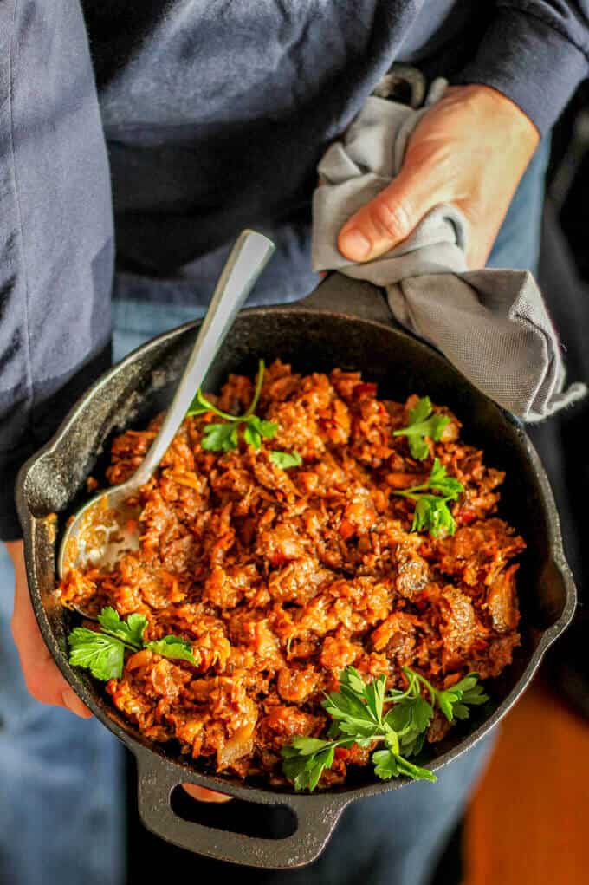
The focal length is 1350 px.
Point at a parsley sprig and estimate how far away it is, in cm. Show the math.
Pixel: (378, 725)
Edges: (282, 762), (480, 686)
Span in pixels = √((480 − 282)² + (762 − 686)²) = 212 px
Real span ≈ 9.8 cm
Depth = focal length × real span ÷ span in pixels = 1350 × 9.8 ÷ 212 = 62.4 cm
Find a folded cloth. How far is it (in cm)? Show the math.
Pixel: (439, 271)
Edges: (336, 141), (553, 413)
Span in pixels = √((553 − 336)² + (413 − 141)²) = 348 px
Real span ≈ 18.1 cm
Depth = focal length × real span ÷ span in pixels = 1350 × 18.1 ÷ 348 = 70.2 cm
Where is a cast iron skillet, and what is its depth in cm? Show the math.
Pixel: (304, 345)
Edges: (163, 836), (384, 301)
Span in pixels = √((384 − 163)² + (836 − 301)²) = 579 px
Real span ≈ 29.5 cm
Depth = focal length × real span ÷ span in pixels = 1350 × 29.5 ÷ 579 = 68.8 cm
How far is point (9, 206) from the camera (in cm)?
63.1
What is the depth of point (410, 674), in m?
0.641
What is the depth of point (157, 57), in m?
0.690
